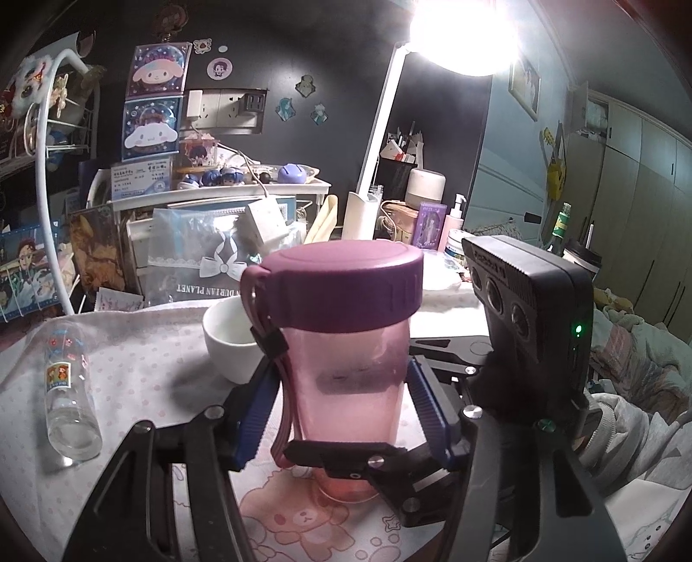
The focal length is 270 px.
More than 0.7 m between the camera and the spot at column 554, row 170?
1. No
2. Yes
2. Yes

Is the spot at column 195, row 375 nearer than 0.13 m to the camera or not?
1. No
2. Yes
1. No

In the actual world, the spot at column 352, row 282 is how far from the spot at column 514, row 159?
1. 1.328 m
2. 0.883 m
1. 1.328 m

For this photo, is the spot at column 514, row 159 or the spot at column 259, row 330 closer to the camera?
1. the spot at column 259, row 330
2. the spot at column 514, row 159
1. the spot at column 259, row 330

